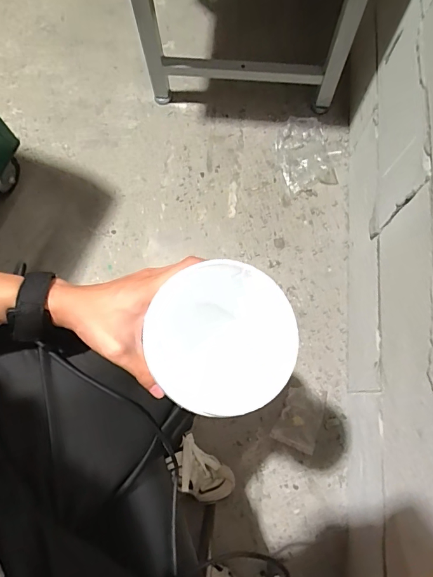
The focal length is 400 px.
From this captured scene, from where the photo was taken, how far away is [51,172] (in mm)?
976

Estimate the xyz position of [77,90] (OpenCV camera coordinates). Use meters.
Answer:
(-0.347, -0.497, 1.002)

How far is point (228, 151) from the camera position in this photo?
1.001 meters

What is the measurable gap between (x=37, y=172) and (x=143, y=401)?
0.765 meters

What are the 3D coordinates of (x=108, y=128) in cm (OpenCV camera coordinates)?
(-26.7, -39.7, 99.2)

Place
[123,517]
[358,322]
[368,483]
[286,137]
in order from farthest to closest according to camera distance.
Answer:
[286,137] → [358,322] → [368,483] → [123,517]

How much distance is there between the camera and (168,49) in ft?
3.360

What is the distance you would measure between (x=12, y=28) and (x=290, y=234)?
867 millimetres

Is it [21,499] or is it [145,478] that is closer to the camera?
[21,499]

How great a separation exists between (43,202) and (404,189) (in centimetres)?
78.0

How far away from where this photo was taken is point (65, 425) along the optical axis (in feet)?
1.323

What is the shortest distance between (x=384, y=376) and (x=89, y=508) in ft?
1.690

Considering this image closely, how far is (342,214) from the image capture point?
975mm

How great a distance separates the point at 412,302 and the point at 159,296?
453 mm

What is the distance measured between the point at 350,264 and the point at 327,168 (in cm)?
24.0

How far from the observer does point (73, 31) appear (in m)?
1.019

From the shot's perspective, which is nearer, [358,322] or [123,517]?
[123,517]

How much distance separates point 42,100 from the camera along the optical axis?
1003 millimetres

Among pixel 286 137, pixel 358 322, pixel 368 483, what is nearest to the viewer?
pixel 368 483

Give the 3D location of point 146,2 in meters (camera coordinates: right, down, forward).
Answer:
(-0.153, -0.625, 0.872)

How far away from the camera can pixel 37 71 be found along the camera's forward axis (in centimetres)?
101.3

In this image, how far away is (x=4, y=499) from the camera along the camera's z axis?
0.372 metres

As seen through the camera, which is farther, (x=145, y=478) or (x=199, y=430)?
(x=199, y=430)
